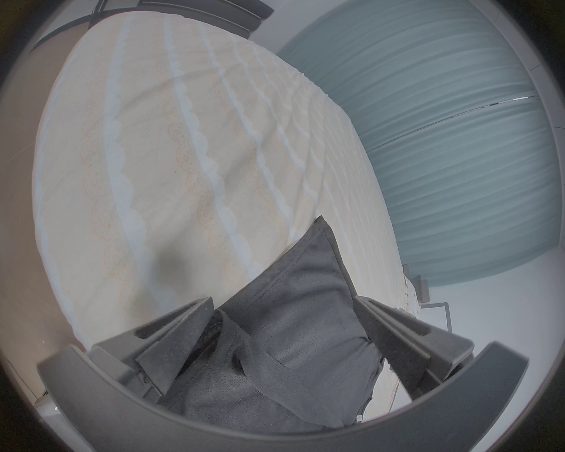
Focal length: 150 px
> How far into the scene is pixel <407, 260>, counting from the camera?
1471 mm.
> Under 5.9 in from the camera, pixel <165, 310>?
Yes.
